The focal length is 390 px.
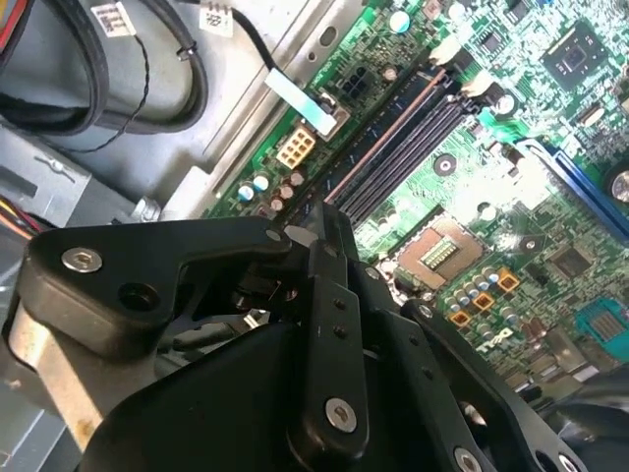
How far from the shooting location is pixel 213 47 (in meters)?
0.19

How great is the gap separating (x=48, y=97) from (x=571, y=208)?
286 mm

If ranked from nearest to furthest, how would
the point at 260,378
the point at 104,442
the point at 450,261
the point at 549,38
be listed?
the point at 104,442 → the point at 260,378 → the point at 549,38 → the point at 450,261

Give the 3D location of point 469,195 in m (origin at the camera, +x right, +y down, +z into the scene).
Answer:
(0.085, -0.022, 0.211)

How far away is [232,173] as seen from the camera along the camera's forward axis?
0.705 feet

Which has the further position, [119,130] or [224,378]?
[119,130]

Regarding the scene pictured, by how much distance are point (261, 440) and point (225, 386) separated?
0.01 m

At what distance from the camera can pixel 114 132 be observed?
0.21 m

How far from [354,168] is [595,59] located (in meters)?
0.12

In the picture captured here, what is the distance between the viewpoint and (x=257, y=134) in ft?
0.67

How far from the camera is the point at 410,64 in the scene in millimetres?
178

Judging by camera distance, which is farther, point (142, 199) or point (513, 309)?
point (513, 309)

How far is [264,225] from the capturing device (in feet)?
0.38

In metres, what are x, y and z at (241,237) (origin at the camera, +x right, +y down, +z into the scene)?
(-0.019, 0.001, 0.103)

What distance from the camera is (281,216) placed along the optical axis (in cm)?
20.8

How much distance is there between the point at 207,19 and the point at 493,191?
164 mm

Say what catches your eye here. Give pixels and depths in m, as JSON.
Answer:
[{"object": "small white connector", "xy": [296, 149], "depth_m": 0.187}, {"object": "ram", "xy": [378, 138], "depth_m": 0.163}]

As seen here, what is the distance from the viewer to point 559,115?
0.622ft
